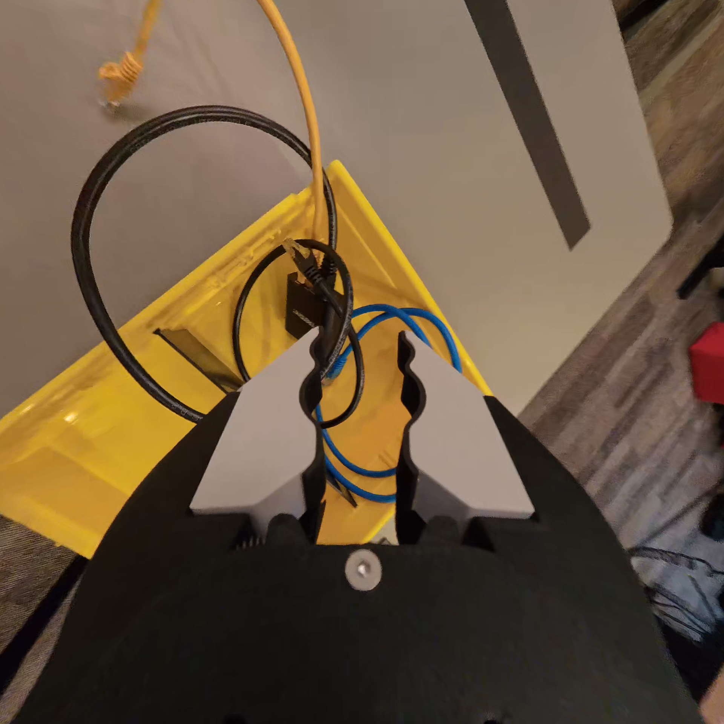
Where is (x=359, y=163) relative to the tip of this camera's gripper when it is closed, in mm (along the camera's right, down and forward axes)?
(-3, -168, 127)

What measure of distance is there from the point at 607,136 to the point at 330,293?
447 mm

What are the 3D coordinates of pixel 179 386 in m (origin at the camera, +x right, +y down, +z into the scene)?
(-0.153, 0.021, 0.255)

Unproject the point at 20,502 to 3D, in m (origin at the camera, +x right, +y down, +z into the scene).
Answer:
(-0.213, 0.087, 0.190)

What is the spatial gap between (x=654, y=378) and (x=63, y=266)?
2441 mm

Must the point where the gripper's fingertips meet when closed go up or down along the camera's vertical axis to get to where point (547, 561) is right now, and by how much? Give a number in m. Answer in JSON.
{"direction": "down", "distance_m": 0.051}

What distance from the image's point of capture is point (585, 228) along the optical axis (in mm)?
395

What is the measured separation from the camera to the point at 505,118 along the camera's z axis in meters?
0.325

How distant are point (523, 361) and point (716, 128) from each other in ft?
7.549

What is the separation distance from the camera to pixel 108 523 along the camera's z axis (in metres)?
0.226

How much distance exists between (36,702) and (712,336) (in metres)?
2.737

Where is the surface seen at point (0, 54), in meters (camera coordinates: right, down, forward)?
(-0.226, -0.192, 0.190)

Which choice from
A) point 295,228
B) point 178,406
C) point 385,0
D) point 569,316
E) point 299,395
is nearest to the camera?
point 299,395

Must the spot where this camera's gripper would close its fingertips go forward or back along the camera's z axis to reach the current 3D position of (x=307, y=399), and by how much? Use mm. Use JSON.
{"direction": "back", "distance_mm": 54}

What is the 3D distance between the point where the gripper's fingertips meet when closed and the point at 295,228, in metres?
0.105

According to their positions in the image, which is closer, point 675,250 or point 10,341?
point 10,341

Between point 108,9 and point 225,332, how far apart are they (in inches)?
8.83

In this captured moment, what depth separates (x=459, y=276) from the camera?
0.339 metres

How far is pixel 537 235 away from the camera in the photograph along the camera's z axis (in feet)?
1.211

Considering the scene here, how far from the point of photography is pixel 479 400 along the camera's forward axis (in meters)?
0.091

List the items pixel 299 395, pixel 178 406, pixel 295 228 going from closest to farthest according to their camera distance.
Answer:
pixel 299 395
pixel 178 406
pixel 295 228

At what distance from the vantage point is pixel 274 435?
0.259 ft

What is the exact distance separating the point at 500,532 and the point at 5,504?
0.283 meters

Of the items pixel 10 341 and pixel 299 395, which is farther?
pixel 10 341

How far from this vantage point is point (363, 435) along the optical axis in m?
0.320

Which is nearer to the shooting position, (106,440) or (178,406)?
(178,406)

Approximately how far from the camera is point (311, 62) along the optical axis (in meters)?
0.251
